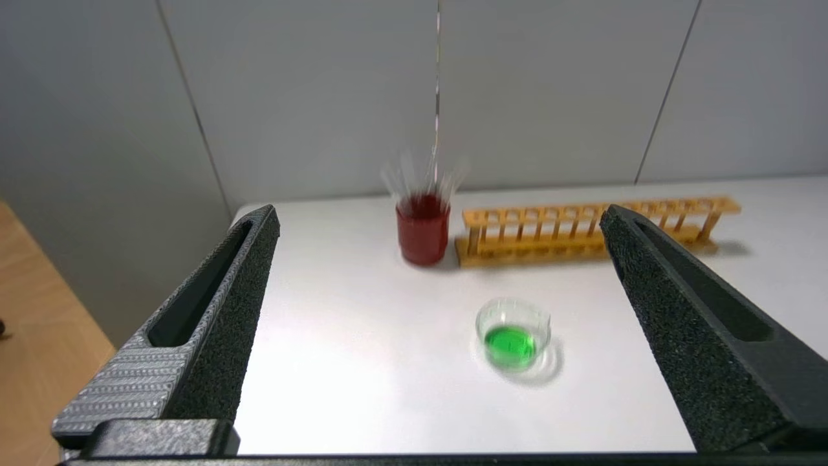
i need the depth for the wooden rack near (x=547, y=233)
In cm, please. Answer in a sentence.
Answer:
From where the picture was taken, the wooden rack near (x=547, y=233) is about 66.4cm away.
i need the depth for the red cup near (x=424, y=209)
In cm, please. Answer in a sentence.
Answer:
From where the picture was taken, the red cup near (x=424, y=209) is about 64.6cm away.
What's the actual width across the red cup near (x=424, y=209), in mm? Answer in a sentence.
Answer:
To grasp the red cup near (x=424, y=209), the gripper must open about 72mm.
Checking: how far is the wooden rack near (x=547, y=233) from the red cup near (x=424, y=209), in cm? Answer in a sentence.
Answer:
The red cup near (x=424, y=209) lies at a distance from the wooden rack near (x=547, y=233) of about 20.2cm.
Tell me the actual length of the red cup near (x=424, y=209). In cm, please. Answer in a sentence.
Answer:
The estimate for the length of the red cup near (x=424, y=209) is 10.7cm.
